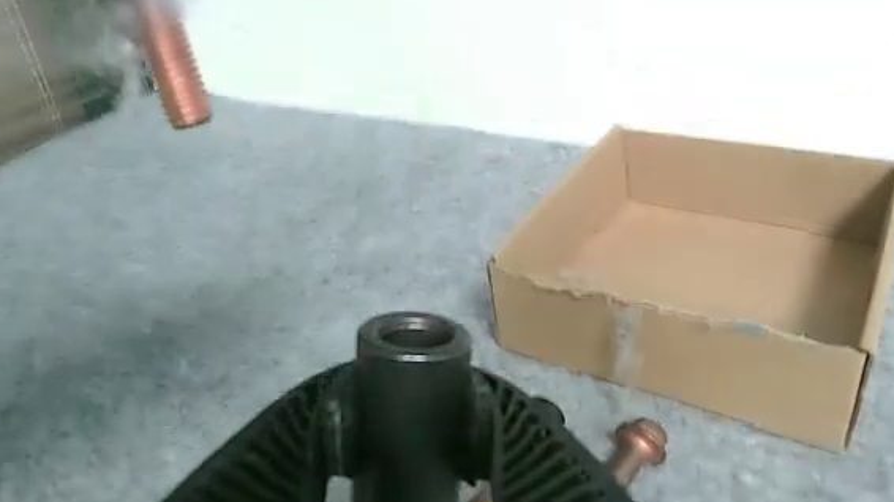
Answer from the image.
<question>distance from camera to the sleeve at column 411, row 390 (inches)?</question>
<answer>4.3 inches.</answer>
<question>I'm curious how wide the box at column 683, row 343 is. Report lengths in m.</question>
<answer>0.152 metres.</answer>
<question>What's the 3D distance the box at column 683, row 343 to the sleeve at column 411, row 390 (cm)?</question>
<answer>19.6 centimetres.</answer>
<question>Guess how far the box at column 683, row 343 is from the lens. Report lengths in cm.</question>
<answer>27.8 centimetres.</answer>
